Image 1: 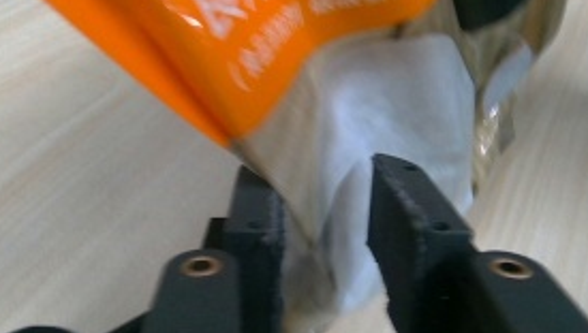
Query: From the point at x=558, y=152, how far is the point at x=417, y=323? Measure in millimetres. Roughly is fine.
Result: 197 millimetres
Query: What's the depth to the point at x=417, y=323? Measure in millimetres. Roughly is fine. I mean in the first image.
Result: 80 millimetres
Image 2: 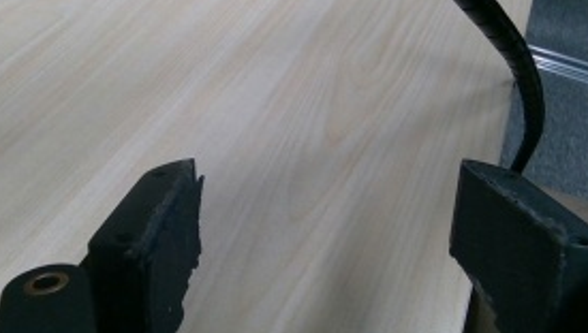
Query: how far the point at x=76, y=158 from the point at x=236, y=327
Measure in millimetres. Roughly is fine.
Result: 98 millimetres
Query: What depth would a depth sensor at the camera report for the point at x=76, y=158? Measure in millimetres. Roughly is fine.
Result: 189 millimetres
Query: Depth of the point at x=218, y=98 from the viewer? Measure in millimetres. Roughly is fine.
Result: 215 millimetres
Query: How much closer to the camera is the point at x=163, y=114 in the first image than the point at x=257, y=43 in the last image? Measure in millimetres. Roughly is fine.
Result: 49 millimetres
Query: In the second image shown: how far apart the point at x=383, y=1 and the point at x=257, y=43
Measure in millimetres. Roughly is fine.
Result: 84 millimetres
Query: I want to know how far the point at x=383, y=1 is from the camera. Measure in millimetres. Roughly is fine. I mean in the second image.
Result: 271 millimetres
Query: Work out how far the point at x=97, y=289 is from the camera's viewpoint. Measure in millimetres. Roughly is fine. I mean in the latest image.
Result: 70 millimetres
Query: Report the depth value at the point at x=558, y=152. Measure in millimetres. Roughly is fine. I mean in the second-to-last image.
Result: 237 millimetres
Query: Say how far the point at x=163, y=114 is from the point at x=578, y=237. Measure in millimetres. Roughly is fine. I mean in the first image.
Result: 188 millimetres
